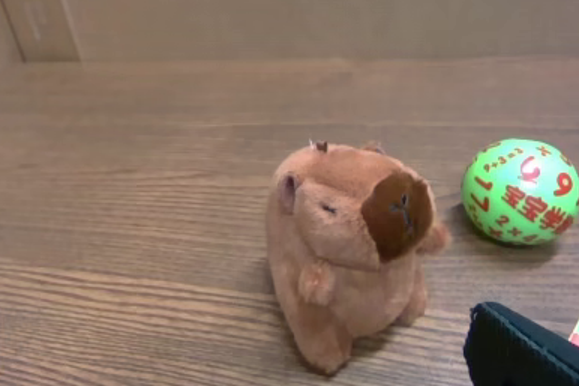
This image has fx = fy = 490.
1. Say the depth of the capybara seen at (x=348, y=248).
(1) 0.137 m
(2) 0.215 m
(2)
2. 0.2 m of clearance, enough for the capybara seen at (x=348, y=248)?
(1) Yes
(2) No
(1)
